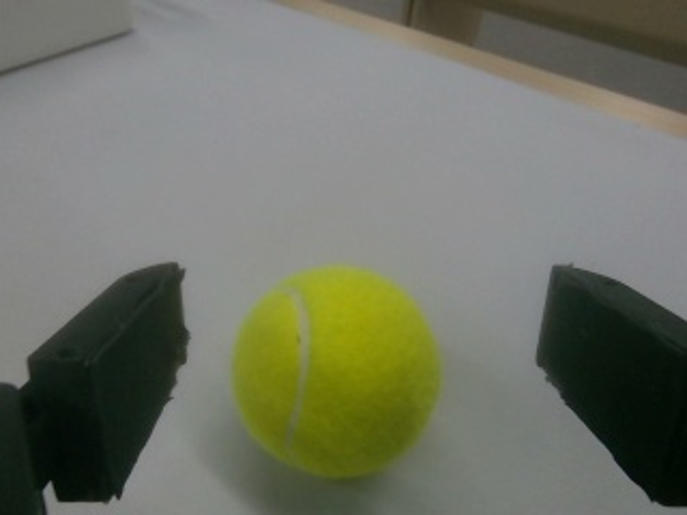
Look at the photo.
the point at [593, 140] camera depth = 34.1 cm
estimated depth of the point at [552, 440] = 18.4 cm
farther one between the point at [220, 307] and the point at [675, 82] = The point at [675, 82]
